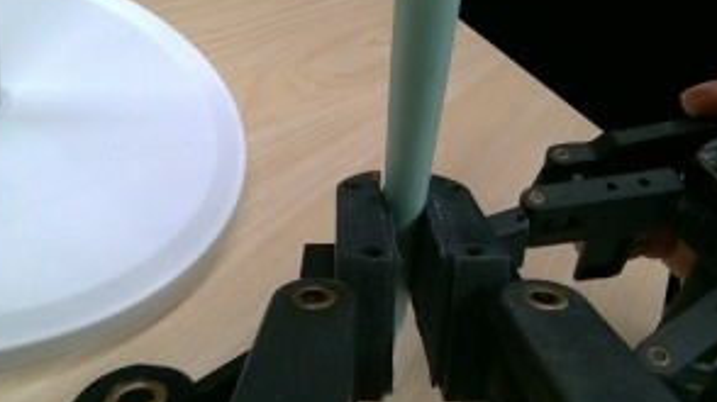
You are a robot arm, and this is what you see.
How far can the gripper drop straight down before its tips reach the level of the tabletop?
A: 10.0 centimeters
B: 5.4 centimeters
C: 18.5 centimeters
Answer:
A
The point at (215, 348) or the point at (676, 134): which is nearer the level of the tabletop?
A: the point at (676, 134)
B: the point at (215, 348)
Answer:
B
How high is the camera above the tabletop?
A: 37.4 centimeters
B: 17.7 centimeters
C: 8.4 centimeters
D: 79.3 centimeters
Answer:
B
